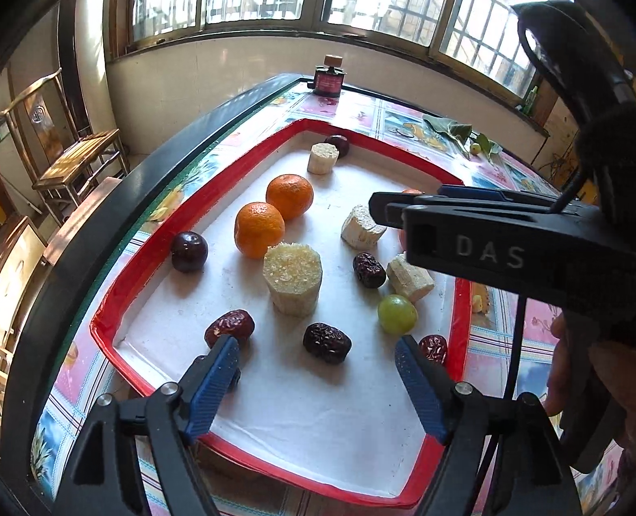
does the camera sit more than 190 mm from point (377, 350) no
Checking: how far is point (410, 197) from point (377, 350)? 88 mm
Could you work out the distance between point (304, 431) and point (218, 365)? 61 mm
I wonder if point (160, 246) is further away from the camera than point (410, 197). yes
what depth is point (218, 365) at 85 mm
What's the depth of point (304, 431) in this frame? 106 mm
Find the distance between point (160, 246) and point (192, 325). 55 mm
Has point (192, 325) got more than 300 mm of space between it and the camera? no
